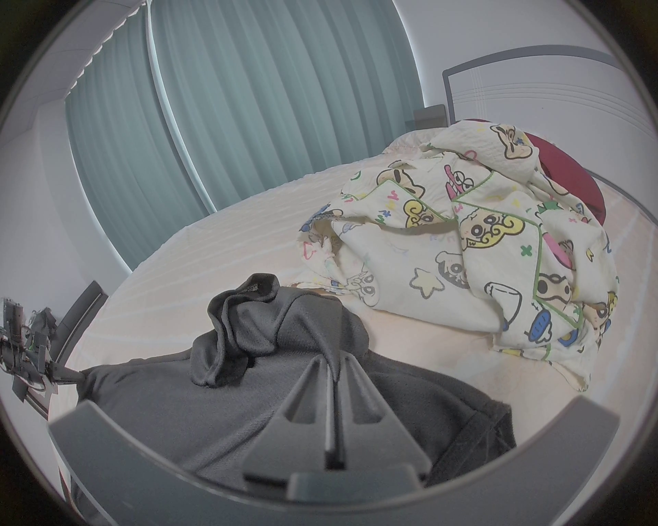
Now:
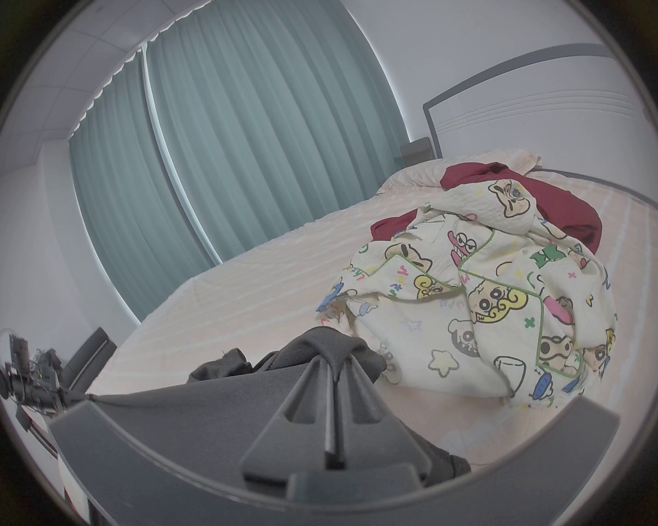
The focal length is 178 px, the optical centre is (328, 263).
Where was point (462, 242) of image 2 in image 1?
[459, 181]
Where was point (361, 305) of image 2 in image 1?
[345, 224]
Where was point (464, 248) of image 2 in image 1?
[461, 186]
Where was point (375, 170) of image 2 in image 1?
[384, 130]
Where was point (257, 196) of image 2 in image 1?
[257, 145]
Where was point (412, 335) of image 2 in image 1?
[395, 254]
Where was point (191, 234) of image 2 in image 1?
[187, 182]
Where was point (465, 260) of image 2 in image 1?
[461, 196]
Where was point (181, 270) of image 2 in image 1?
[176, 220]
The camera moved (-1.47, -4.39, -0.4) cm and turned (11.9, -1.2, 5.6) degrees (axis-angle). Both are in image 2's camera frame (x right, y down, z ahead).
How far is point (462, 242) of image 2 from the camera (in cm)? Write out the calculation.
Same point in image 1: (459, 181)
Lens distortion: too large to triangulate
Estimated depth: about 16.0 cm
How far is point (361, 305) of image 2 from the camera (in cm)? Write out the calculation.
Same point in image 1: (345, 224)
Lens distortion: small
Corrected for the turn = (345, 224) rotated by (-11.9, 1.2, -5.6) degrees = (346, 260)
Parallax in y = 260 - 305 = -45 px
Pixels from centre = 260 - 263 = -3 px
Depth = (focal length * move down - pixels from centre * move ahead) / parallax = (178 * (-4.39) - (-3) * (-0.4)) / (-45) = (-781.42 - 1.2) / (-45) = -782.62 / (-45) = 17.4 cm
